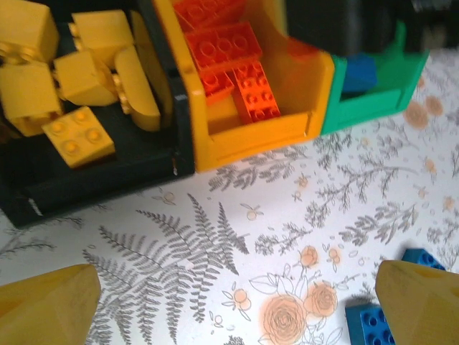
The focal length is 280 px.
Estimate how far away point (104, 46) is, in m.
0.214
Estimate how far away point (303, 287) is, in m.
0.245
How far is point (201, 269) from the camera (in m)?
0.225
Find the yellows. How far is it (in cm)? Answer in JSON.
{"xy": [77, 136], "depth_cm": 18.4}
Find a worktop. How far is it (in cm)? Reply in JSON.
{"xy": [216, 238], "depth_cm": 23.5}
